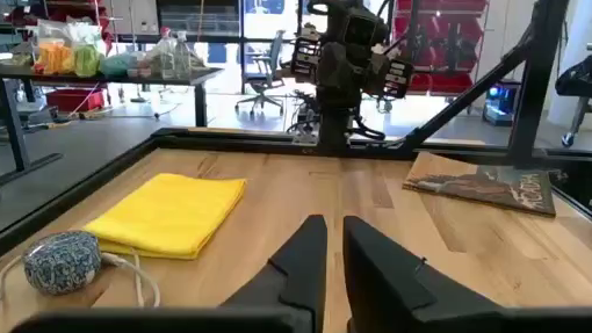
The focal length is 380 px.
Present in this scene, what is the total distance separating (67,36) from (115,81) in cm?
39.8

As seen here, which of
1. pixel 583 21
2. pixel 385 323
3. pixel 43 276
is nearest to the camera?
pixel 385 323

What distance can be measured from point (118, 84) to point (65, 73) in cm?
31.5

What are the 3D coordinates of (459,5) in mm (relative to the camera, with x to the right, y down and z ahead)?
(1468, -1452, 3345)

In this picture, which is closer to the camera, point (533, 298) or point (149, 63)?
point (533, 298)

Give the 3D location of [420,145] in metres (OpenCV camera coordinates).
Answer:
(0.254, -0.043, 0.760)

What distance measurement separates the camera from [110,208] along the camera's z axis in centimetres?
52.9

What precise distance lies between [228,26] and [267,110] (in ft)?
3.305

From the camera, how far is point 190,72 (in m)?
2.353

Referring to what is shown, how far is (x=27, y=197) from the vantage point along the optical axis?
2556 mm

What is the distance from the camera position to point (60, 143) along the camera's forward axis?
3633 mm

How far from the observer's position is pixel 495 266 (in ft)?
1.356

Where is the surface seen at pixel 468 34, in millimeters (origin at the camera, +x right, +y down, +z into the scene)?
(1580, -1213, 3406)

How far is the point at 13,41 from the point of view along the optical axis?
11.722 feet

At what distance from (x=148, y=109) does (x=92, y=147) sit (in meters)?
1.526

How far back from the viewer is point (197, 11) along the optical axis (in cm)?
411.8

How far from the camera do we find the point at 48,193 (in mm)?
2630

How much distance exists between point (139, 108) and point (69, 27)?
2.888 metres

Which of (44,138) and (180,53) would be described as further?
(44,138)

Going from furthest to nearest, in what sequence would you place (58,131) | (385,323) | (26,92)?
(26,92)
(58,131)
(385,323)

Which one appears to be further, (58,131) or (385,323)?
(58,131)

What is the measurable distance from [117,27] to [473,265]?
15.644ft

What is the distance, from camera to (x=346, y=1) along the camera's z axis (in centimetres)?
60.7
